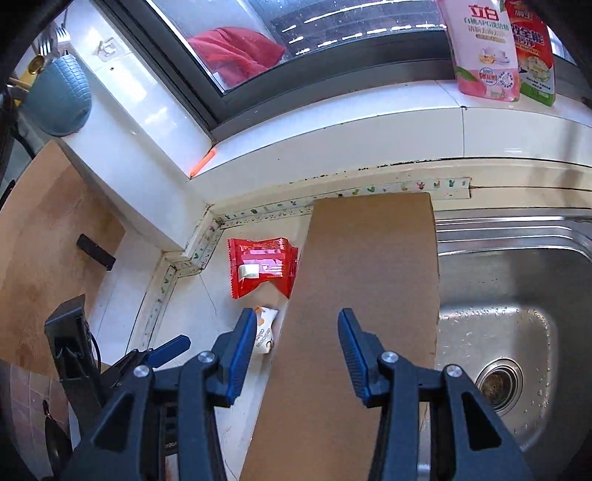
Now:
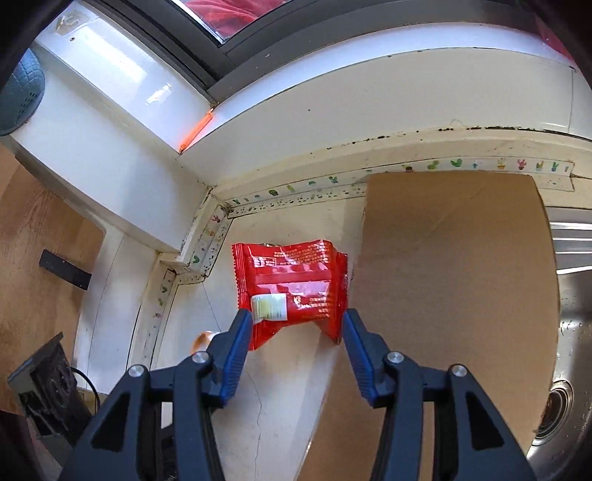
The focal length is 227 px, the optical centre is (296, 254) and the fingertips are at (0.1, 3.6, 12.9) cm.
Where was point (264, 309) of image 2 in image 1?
[245, 272]
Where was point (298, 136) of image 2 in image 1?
[272, 174]
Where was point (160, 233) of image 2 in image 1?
[171, 234]
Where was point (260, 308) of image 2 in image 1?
[243, 272]
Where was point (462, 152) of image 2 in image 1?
[374, 182]
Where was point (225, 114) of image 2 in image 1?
[224, 154]
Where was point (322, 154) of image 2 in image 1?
[286, 186]
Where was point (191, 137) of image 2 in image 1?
[198, 167]
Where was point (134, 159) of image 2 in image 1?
[156, 176]
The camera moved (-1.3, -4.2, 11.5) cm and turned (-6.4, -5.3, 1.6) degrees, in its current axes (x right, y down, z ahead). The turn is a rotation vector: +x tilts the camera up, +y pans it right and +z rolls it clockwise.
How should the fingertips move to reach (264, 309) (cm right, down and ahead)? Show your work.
Same point in image 1: (245, 272)
Lens distortion: small
Without the rotation = (245, 272) rotated by (6.4, 5.3, -1.6) degrees = (267, 248)
Parallax in y = 248 - 309 = -61 px
Pixels from centre = 248 - 254 = -6 px
Depth = (focal length * move down - pixels from centre * move ahead) / parallax = (227 * (-4.2) - (-6) * 11.5) / (-61) = (-953.4 - (-69)) / (-61) = -884.4 / (-61) = 14.5 cm
Right of the camera = (x - centre x) * depth / focal length = (264 - 296) * 14.5 / 227 = -2.0 cm
Down from the camera = (y - centre y) * depth / focal length = (309 - 254) * 14.5 / 227 = 3.5 cm
From the fingertips = (right, down, depth) - fingertips = (-2.0, 3.5, 14.5) - (0.1, 3.6, 12.9) = (-2.1, -0.1, 1.6) cm
Between the fingers? no
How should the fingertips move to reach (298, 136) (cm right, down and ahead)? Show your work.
Same point in image 1: (272, 174)
Lens distortion: too large to triangulate
Estimated depth ~ 19.1 cm
Right of the camera ~ 0.2 cm
Down from the camera ~ -11.0 cm
From the fingertips = (right, down, depth) - fingertips = (0.2, -11.0, 19.1) - (0.1, 3.6, 12.9) = (0.1, -14.6, 6.2) cm
Between the fingers? no
